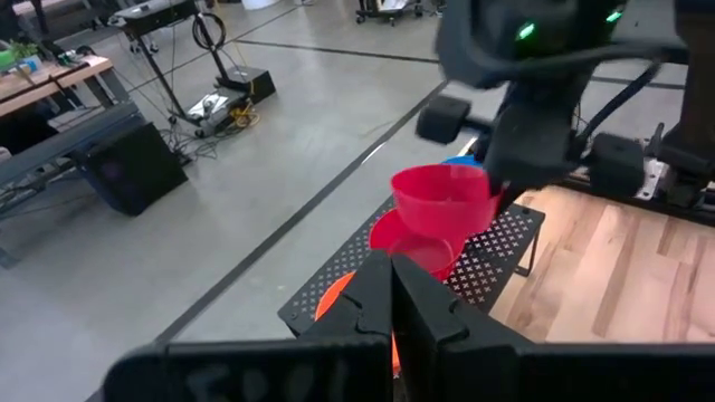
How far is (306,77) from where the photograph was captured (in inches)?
141.46

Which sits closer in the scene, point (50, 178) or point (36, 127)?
point (50, 178)

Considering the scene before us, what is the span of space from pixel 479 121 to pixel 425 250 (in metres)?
0.212

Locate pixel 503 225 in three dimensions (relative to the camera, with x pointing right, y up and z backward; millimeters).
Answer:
(196, -28, -498)

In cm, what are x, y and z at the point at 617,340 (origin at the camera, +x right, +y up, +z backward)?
(34.8, -18.4, -48.7)

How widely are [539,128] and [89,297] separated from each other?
7.883 ft

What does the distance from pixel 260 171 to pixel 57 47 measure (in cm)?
159.8

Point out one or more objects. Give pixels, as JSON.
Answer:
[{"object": "crimson mini bowl", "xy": [444, 201]}]

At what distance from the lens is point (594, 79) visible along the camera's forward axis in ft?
8.544

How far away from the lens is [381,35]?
4.083 m

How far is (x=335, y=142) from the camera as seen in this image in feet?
8.665

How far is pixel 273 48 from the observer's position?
14.506ft

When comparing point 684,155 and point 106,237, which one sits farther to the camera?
point 106,237

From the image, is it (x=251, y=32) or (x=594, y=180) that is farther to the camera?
(x=251, y=32)

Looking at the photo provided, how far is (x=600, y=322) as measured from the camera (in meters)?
0.508

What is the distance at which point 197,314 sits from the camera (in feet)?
5.661

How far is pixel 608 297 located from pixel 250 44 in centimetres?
502.2

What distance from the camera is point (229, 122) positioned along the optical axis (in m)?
3.164
